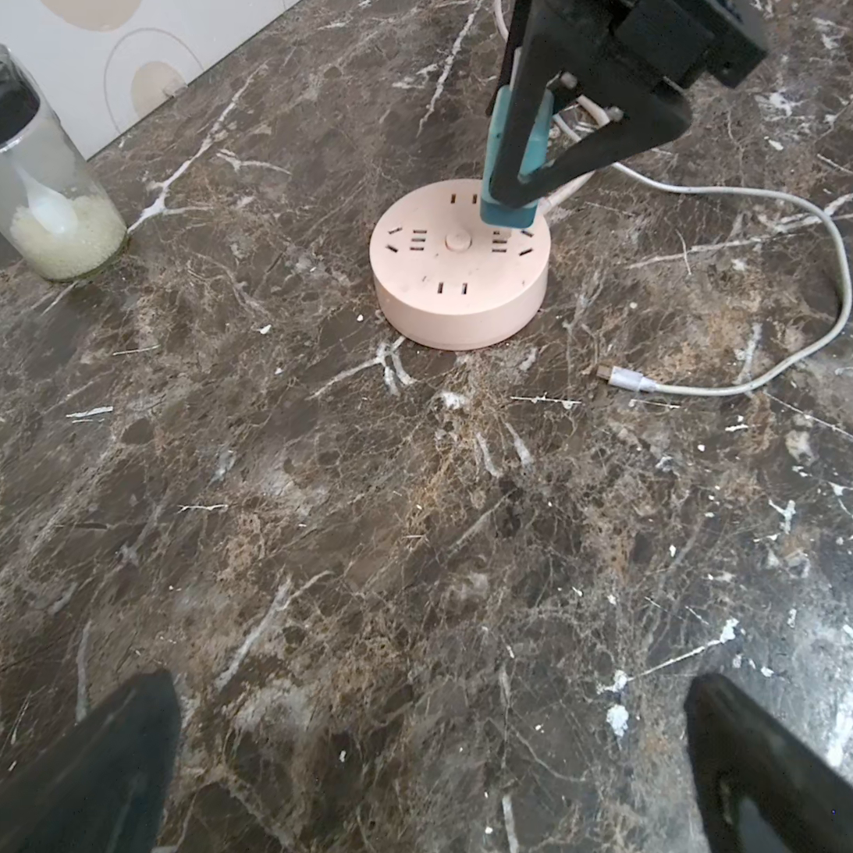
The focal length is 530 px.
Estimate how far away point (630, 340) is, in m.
0.28
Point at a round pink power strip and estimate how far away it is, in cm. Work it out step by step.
Location: (457, 271)
Edge pixels: (371, 264), (548, 264)
Span in pixels = 548 − 371 = 177 px
Actual span ≈ 9.5 cm
Depth = focal length × actual span ÷ span in pixels = 530 × 9.5 ÷ 177 = 28.4 cm
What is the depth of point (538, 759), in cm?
19.4
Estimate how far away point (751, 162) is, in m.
0.34
